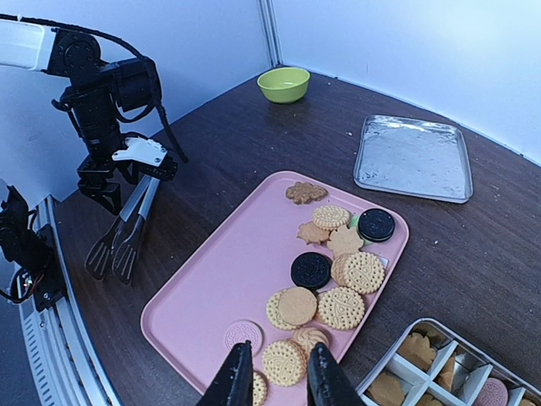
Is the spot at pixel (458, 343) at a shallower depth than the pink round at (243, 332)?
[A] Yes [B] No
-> [A] Yes
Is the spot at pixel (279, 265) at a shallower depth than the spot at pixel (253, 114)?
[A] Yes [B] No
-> [A] Yes
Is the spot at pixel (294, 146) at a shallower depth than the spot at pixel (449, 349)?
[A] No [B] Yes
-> [A] No
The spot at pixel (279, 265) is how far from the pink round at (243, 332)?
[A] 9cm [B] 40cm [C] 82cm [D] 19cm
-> [A] 9cm
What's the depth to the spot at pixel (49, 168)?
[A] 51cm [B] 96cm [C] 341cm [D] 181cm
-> [A] 51cm
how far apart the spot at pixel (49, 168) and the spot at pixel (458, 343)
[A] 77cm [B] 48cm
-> [A] 77cm
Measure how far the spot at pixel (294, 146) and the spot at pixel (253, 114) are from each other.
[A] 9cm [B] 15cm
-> [B] 15cm
